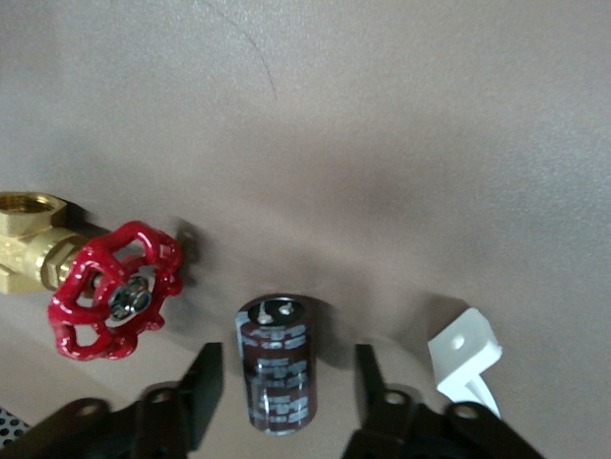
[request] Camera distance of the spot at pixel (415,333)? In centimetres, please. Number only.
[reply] 15.5
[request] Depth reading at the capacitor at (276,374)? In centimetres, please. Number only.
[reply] 13.7
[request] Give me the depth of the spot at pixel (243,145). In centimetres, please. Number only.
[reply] 14.0
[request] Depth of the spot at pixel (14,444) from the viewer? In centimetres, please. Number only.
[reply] 9.4
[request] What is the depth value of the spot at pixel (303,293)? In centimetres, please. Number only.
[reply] 15.6
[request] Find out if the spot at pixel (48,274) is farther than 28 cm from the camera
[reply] no
